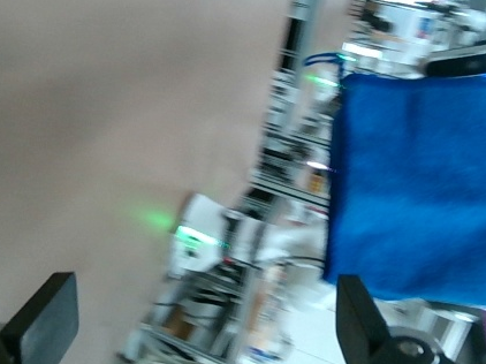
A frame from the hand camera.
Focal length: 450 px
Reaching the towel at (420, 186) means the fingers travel 0.118 m right, 0.023 m up and 0.097 m forward.
